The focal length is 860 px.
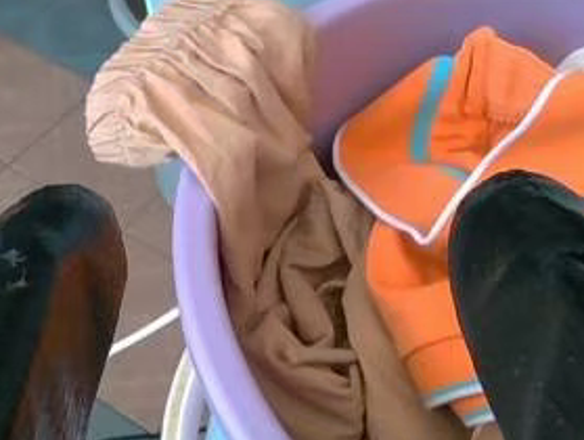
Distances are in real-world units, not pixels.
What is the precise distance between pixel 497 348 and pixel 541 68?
0.299m

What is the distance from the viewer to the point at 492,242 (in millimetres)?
95

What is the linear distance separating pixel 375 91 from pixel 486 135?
5.6 cm

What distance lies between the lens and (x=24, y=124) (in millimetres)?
1110

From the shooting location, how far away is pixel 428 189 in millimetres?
361

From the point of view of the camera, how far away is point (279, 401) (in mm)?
316

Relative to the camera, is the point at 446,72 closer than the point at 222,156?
No

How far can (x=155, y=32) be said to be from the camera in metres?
0.344

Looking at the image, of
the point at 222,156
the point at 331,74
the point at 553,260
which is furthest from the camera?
the point at 331,74

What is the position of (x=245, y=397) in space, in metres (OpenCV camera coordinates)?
(-0.014, 0.052, 0.254)

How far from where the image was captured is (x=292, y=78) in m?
0.339

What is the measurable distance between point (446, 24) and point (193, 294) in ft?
0.690

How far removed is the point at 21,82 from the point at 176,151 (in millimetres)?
934

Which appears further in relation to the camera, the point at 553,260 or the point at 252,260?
the point at 252,260

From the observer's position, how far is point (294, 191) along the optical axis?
1.153 ft

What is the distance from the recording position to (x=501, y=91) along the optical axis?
385 millimetres

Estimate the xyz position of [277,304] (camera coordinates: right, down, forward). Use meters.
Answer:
(-0.006, 0.033, 0.333)

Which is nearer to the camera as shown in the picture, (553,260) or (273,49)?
(553,260)

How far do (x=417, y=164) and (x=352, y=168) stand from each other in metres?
0.029

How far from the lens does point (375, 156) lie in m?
0.389

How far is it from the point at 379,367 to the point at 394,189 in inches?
3.21

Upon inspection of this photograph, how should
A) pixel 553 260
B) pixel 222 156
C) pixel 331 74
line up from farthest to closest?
pixel 331 74 > pixel 222 156 > pixel 553 260

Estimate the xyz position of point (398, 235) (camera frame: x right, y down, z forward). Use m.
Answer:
(0.042, 0.006, 0.343)
